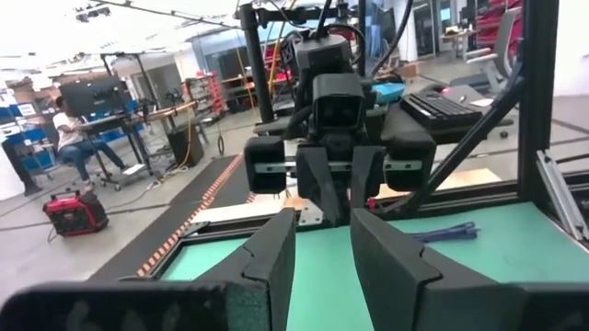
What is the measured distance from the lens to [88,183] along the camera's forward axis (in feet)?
13.841

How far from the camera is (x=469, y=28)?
4.639m

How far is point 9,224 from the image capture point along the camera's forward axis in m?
3.762

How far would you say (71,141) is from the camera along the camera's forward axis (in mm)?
3851

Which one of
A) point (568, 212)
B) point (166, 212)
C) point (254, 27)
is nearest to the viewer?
point (568, 212)

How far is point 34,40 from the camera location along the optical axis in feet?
14.300

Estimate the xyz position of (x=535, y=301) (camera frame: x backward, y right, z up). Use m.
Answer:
(-0.035, 0.028, -0.016)

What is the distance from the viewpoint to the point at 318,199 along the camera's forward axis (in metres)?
0.277

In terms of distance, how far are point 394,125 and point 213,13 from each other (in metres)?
4.942

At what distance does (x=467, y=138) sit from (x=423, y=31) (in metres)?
5.272

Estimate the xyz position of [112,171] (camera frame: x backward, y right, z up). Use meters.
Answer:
(-4.415, -2.751, -0.042)

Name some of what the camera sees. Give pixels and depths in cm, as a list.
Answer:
- desk (103, 122): 392.3 cm

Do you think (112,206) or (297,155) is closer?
(297,155)

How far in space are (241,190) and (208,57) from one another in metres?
3.036

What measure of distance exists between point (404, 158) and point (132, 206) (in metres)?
3.791

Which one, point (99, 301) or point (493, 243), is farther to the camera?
point (493, 243)

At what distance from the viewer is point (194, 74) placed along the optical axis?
513.3cm

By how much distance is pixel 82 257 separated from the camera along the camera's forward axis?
259.7cm
